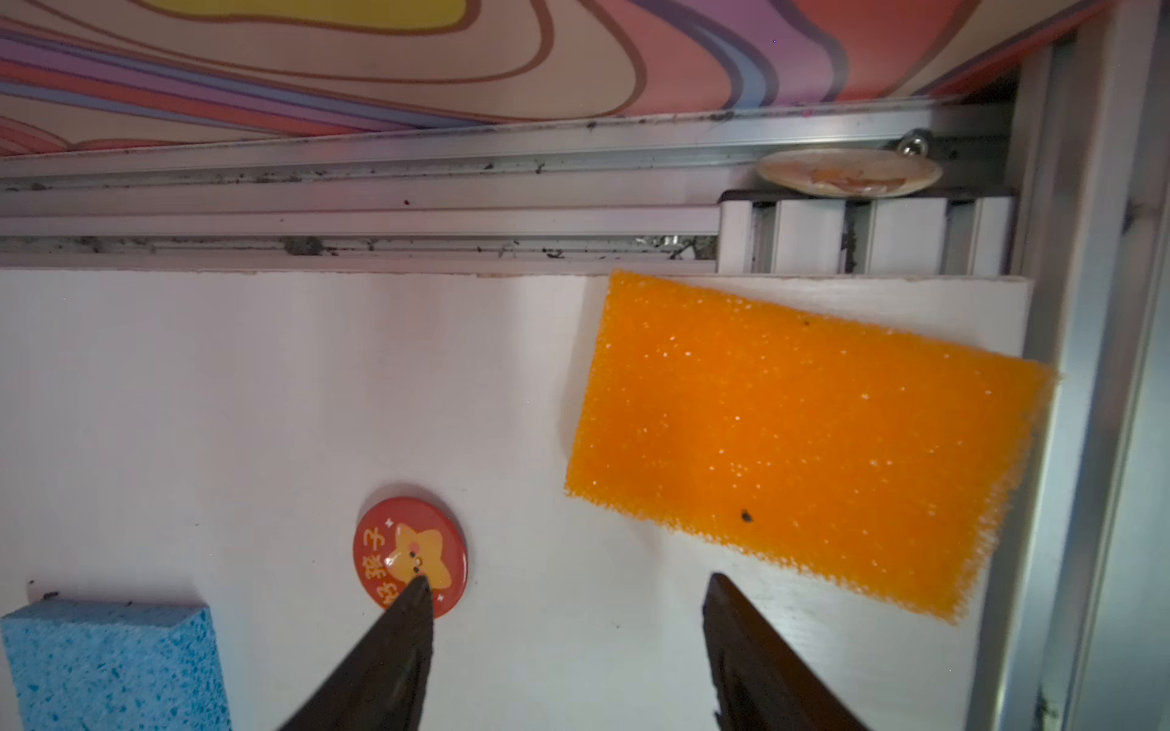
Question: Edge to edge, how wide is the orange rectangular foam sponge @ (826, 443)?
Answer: 2.7 inches.

